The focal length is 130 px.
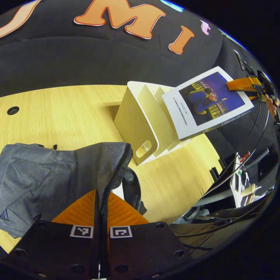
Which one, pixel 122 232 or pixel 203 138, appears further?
pixel 203 138

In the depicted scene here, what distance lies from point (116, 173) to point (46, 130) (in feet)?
1.240

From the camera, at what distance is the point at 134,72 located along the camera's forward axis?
64.7 centimetres

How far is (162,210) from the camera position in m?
0.376

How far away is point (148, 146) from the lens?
406 mm

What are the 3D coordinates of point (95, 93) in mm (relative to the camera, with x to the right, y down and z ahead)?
(-218, -277, 577)

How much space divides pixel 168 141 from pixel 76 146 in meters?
0.304

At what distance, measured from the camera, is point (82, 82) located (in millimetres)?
543

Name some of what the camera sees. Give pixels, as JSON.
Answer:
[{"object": "book", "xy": [206, 103]}]

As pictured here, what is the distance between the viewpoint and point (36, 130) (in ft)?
1.054

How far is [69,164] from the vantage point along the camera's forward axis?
266mm

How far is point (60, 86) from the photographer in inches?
19.14

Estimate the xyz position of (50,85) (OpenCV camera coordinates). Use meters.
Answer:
(-0.413, -0.321, 0.443)

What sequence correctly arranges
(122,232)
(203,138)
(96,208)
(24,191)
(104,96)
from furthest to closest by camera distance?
(203,138)
(104,96)
(24,191)
(96,208)
(122,232)

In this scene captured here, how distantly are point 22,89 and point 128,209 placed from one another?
67.5 cm

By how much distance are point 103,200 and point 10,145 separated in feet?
1.090

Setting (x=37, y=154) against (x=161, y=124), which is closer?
(x=37, y=154)

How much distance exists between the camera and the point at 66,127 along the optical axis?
1.275 ft
